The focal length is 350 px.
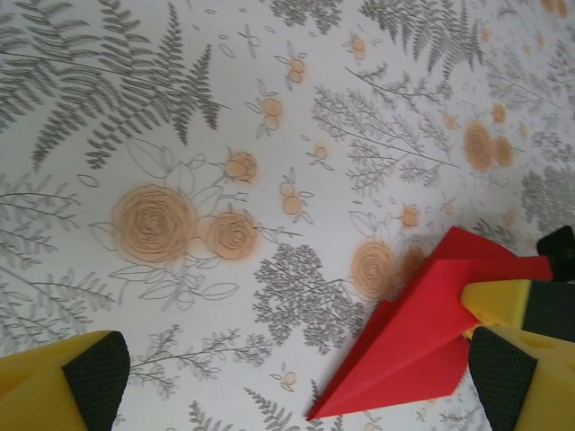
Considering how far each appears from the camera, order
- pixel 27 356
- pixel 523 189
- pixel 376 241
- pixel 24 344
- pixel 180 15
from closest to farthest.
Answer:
1. pixel 27 356
2. pixel 24 344
3. pixel 180 15
4. pixel 376 241
5. pixel 523 189

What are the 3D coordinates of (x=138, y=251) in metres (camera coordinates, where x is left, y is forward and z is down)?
(0.074, 0.170, 0.017)

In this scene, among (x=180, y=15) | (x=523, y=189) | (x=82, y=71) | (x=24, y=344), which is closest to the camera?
(x=24, y=344)

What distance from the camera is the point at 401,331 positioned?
0.763 feet

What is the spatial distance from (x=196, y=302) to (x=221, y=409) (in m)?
0.059

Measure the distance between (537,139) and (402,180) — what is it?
0.227 metres

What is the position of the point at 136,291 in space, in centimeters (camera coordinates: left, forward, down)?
(7.4, 16.8, 3.6)

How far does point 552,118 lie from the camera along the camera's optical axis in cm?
40.5

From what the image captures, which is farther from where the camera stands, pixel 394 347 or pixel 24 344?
pixel 394 347

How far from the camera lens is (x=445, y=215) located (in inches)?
11.39

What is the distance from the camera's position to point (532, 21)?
0.401 meters

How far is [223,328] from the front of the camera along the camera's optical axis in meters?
0.187

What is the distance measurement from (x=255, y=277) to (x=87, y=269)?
0.084 metres

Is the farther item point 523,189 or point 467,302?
point 523,189

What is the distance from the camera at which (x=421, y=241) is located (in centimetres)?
27.2

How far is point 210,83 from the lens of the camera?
19.7cm

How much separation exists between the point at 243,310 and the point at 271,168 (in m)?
0.084

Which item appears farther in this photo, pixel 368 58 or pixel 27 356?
pixel 368 58

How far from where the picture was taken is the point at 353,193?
241mm

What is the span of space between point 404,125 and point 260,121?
126 millimetres

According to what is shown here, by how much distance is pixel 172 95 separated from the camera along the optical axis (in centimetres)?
18.5

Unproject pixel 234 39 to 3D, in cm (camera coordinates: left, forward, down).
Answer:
(3.3, 20.7, -10.5)

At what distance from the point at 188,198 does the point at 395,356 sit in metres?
0.165
